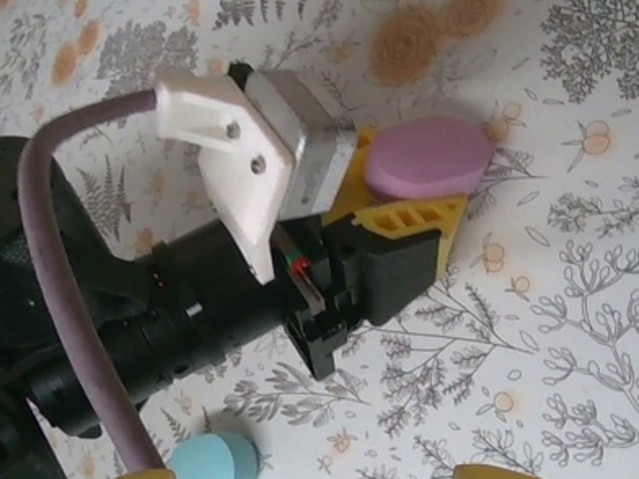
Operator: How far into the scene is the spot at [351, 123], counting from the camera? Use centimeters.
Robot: 22.3 cm
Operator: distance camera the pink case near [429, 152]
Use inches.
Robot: 11.7 in
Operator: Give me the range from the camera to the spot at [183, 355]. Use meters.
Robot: 0.260 m
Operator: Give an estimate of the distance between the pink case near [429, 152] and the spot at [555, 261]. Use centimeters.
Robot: 7.5 cm
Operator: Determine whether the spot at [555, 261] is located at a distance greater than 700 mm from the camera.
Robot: no
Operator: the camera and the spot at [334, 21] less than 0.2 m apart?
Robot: no
